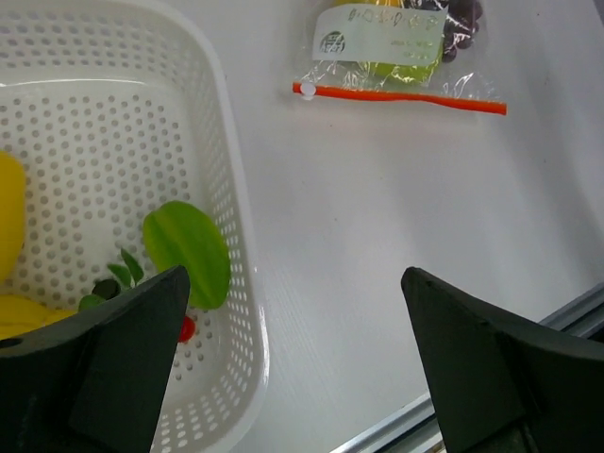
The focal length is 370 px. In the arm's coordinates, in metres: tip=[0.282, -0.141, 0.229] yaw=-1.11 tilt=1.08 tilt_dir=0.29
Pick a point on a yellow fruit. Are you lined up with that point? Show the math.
Yellow fruit: at (11, 170)
Going straight down, the gripper lands at: (241, 287)
Gap right in the picture ≈ -0.176 m
Gap up in the picture ≈ 0.085 m
Picture right, in the arm's axes = (cos(yaw), sin(yaw)) = (cos(-1.11), sin(-1.11)) = (0.445, -0.896)
Picture up, in the arm's axes = (-sin(yaw), cos(yaw)) = (0.896, 0.445)
Move = gap right × picture right + gap up × picture up = -0.176 × (0.445, -0.896) + 0.085 × (0.896, 0.445) = (-0.002, 0.196) m
Goal = tip + move = (0.282, -0.141) + (-0.002, 0.196) = (0.280, 0.055) m
Distance to move = √((-0.002)² + 0.196²) = 0.196 m
Lined up (within 0.02 m)? 0.196 ≥ 0.02, so no
